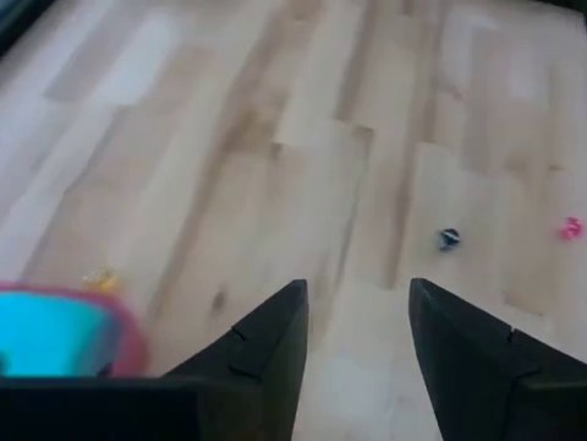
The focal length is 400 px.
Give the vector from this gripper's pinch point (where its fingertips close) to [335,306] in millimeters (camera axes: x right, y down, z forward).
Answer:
(13, 46, 192)

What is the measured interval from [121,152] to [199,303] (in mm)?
156

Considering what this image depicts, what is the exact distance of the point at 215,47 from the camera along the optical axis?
421 millimetres

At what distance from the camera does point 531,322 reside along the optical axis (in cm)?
29.7

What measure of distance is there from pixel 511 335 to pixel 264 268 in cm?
25.1

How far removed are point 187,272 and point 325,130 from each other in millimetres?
181

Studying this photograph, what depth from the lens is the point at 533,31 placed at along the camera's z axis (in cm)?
46.2

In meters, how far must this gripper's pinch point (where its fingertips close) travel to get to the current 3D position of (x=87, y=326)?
0.170

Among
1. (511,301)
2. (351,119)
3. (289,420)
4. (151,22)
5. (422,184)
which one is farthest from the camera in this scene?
(151,22)

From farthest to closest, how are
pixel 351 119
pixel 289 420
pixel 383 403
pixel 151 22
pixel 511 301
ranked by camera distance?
pixel 151 22 → pixel 351 119 → pixel 511 301 → pixel 383 403 → pixel 289 420

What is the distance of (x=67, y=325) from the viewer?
210 millimetres

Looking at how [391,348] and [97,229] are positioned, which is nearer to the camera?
[391,348]

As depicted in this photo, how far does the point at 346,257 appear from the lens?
31.8 centimetres

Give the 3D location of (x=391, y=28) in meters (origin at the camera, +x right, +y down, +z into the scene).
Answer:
(0.114, -0.221, 0.450)

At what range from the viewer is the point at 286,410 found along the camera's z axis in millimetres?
77

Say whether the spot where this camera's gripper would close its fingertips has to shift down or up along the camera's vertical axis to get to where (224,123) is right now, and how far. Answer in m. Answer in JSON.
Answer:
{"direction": "up", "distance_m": 0.111}

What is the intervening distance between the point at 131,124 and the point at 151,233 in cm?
11.4

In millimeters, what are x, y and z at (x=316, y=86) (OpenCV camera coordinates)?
(24, -136, 402)

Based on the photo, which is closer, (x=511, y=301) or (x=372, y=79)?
(x=511, y=301)

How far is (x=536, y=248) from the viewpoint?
327mm

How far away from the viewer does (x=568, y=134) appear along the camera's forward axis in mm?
388

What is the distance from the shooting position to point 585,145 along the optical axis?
38.2cm

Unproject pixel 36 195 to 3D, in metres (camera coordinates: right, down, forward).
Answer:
(-0.207, -0.020, 0.335)

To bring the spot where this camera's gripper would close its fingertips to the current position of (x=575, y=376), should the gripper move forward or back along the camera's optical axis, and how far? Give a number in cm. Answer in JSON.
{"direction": "back", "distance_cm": 5.4}

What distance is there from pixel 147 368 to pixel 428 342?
24.1 centimetres

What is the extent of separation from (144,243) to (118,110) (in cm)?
14.0

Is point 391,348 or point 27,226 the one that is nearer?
point 391,348
